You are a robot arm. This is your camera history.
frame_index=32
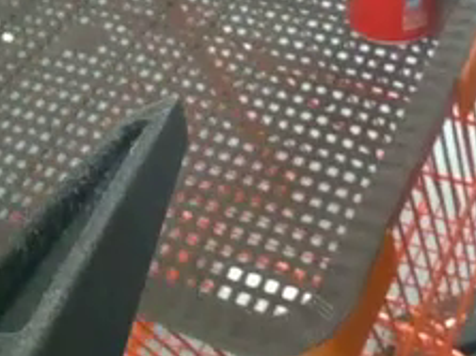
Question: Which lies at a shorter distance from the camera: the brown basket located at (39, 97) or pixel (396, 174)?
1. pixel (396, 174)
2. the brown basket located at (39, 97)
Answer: 1

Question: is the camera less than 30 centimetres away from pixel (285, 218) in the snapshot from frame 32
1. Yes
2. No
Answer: 2

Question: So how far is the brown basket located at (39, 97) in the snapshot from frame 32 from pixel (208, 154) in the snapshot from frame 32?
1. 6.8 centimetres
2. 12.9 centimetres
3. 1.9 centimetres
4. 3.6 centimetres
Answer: 2

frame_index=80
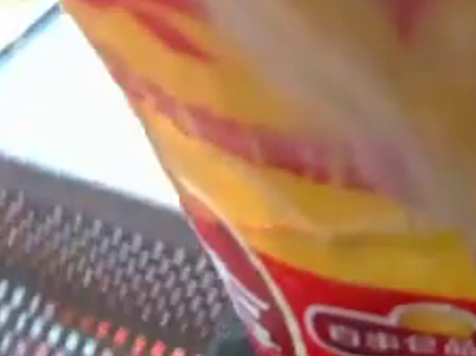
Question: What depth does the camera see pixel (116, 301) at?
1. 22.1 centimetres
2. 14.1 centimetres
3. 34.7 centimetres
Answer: 3

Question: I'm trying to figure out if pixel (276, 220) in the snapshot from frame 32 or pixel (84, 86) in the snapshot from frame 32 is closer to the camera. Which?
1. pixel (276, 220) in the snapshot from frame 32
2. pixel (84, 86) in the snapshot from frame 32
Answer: 1

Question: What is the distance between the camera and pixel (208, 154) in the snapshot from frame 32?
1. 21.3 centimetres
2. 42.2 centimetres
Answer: 2

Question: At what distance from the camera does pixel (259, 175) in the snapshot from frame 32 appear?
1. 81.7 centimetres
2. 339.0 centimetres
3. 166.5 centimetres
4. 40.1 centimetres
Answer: 4

